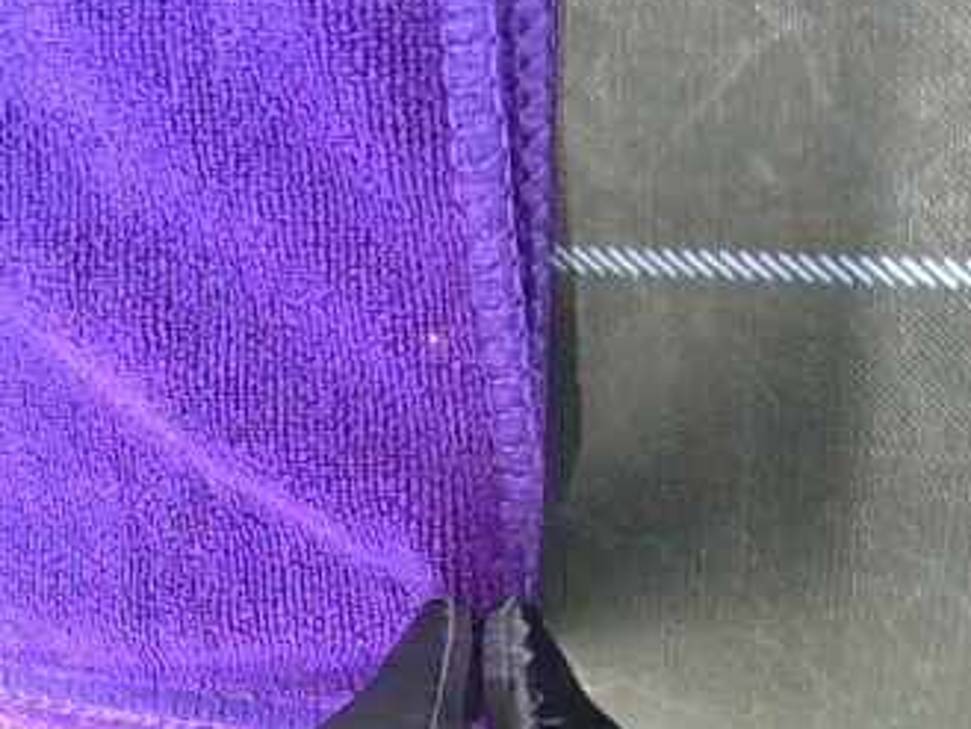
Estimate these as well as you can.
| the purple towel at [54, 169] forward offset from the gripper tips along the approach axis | 3.6cm. |
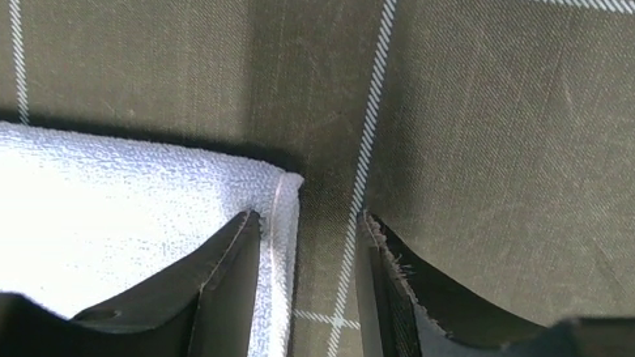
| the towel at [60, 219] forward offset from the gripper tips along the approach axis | 1.1cm. |
